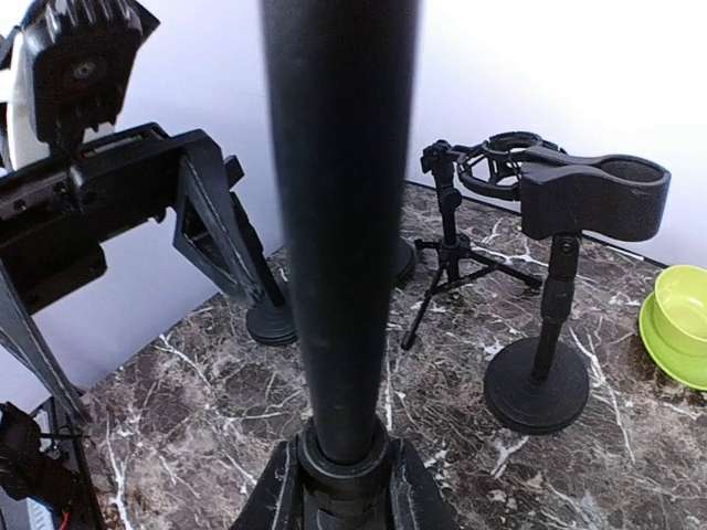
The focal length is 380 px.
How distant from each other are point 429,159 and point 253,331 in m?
0.302

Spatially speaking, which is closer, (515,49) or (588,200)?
(588,200)

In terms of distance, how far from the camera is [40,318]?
17.49 inches

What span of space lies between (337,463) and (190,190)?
134 mm

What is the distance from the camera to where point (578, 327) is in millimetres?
367

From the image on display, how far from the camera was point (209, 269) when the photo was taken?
180 millimetres

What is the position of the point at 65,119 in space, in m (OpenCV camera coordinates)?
(-0.099, -0.052, 0.103)

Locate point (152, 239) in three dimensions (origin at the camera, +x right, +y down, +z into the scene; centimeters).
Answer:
(-29.5, -4.2, 53.7)

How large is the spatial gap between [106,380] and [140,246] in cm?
21.6

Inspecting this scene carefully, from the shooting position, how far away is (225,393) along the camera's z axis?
424 millimetres

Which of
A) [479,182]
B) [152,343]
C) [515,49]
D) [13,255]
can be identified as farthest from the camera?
[152,343]

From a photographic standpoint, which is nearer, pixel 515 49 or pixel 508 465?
pixel 508 465

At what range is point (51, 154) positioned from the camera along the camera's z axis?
122 mm

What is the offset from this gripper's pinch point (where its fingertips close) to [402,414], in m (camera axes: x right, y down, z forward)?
(0.059, 0.095, 0.259)

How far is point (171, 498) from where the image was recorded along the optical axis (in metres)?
0.323

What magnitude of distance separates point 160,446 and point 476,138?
62.9 cm

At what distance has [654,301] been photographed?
11.96 inches

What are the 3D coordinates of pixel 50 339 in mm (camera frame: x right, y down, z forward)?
(-458, 115, 463)

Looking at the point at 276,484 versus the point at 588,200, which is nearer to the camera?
the point at 276,484

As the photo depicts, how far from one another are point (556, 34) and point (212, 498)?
2.169 ft

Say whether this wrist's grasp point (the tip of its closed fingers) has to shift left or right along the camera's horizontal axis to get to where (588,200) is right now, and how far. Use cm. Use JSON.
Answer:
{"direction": "right", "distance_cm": 14.2}

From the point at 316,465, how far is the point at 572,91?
0.513 metres

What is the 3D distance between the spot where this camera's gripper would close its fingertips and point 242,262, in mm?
93

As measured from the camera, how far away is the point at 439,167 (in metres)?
0.346

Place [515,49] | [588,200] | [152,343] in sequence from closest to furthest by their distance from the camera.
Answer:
[588,200], [515,49], [152,343]

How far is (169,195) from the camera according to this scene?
0.175 metres

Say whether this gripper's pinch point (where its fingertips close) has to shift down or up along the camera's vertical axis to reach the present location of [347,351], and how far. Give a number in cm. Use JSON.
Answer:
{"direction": "up", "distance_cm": 4.1}
